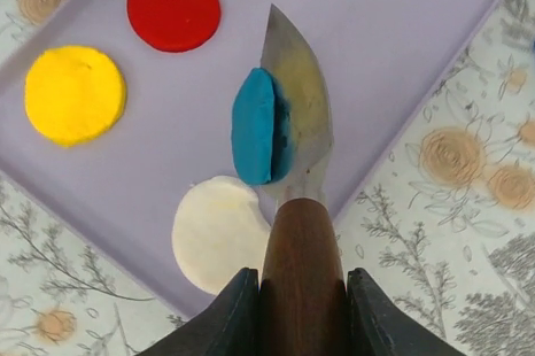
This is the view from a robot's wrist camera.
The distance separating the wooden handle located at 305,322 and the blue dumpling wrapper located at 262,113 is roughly 14.4 centimeters.
